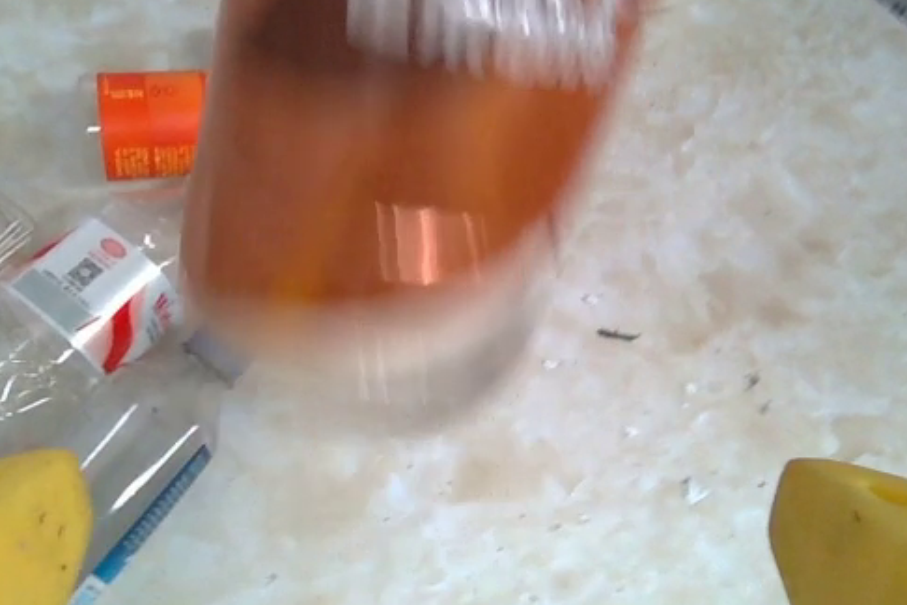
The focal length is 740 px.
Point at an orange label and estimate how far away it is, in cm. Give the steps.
Position in the image: (148, 111)
Opposite edges: (151, 71), (151, 178)
Size in pixels = 178 − 71 = 107 px
Physical size ≈ 5.6 cm
Distance = focal length × physical size / size in pixels = 740 × 5.6 / 107 = 38.7 cm
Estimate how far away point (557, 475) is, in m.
0.37
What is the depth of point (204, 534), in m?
0.33
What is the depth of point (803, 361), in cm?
43.2
